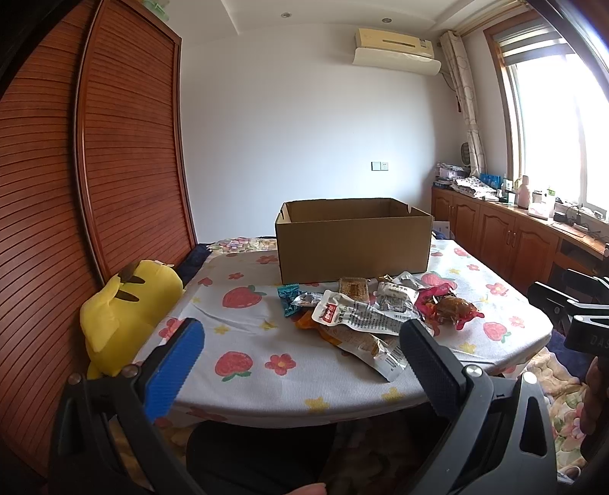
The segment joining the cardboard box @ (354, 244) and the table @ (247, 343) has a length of 25.0 cm.
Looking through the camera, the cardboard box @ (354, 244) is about 41.9 cm away.
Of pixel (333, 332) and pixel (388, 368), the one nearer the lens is pixel (388, 368).
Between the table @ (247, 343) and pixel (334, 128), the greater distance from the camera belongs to pixel (334, 128).
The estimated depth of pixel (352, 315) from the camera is 29.8 cm.
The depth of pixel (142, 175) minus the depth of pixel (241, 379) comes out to 53.0 cm.
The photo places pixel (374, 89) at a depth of 177.3 cm.
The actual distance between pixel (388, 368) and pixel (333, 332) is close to 9.1 cm.
